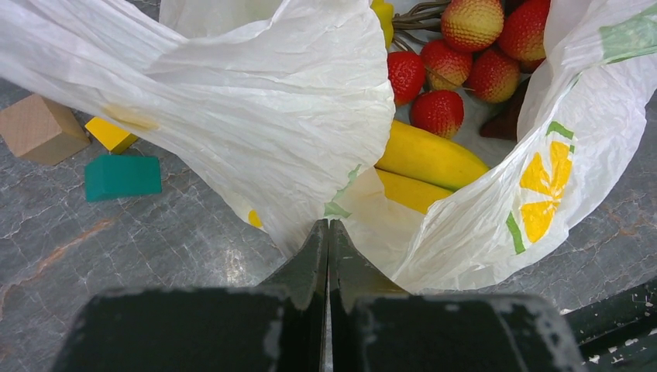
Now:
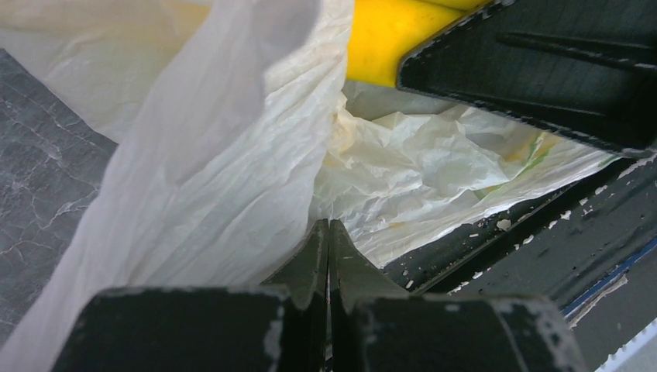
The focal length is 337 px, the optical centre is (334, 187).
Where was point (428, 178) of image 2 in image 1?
hidden
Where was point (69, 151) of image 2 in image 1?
[245, 255]
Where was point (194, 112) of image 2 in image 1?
hidden
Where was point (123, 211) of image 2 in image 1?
hidden
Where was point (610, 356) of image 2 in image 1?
out of view
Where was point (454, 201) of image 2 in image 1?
hidden
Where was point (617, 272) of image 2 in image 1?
out of view
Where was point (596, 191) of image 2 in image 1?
[627, 343]
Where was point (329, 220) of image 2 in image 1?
moved
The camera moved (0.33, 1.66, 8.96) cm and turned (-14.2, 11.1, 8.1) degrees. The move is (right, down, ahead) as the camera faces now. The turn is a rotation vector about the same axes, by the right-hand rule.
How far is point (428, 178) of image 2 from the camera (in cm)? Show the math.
Match in image 1: hidden, so can't triangulate
Estimated depth ≈ 15.2 cm
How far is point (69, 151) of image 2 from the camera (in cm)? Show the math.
Match in image 1: (245, 255)
Lens distortion: small
With the camera's turn undone = (245, 255) rotated by (14.2, -11.1, -8.1) degrees = (179, 190)
Disparity in x = 179 - 69 = 110 px
Pixels from centre = 179 - 334 = -155 px
Depth = (focal length * move right - pixels from centre * move ahead) / disparity = (337 * 0.33 - (-155) * 8.96) / 110 = (111.21 - (-1388.8)) / 110 = 1500.01 / 110 = 13.6 cm
